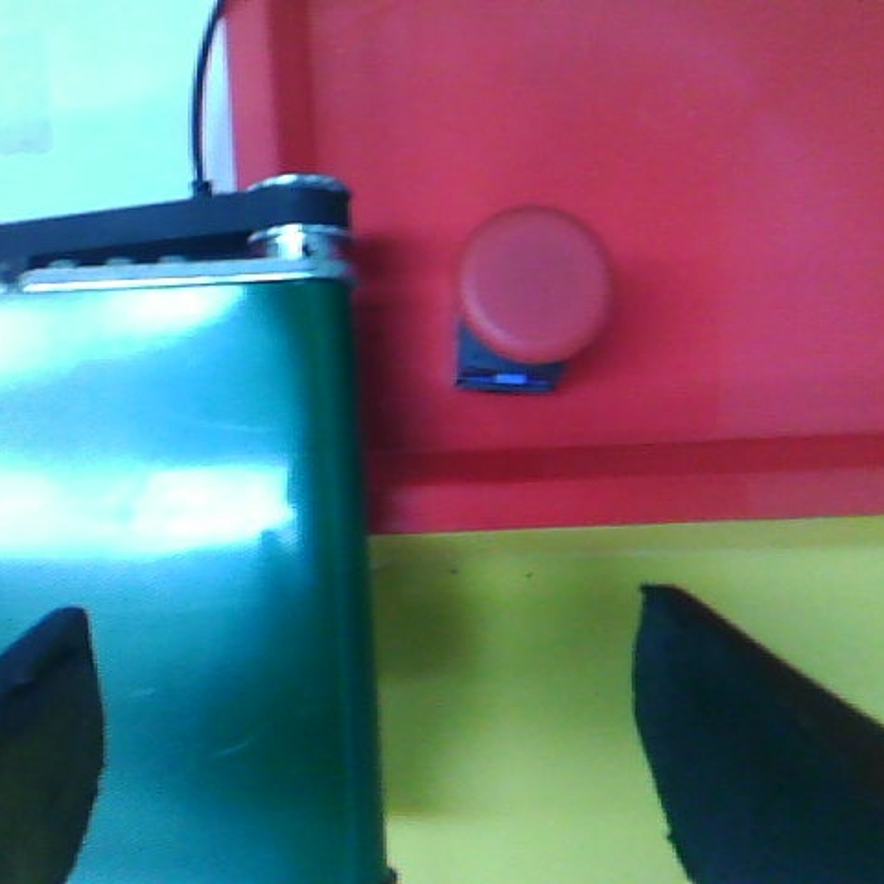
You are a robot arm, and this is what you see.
Query: With the red button near x=536, y=284 as the goal, is the required motion of the red tray near x=754, y=155 to the left or to the right in the image?
[A] right
[B] left
Result: B
Query: In terms of width, is the red button near x=536, y=284 smaller than 5cm?
[A] Yes
[B] No
Result: A
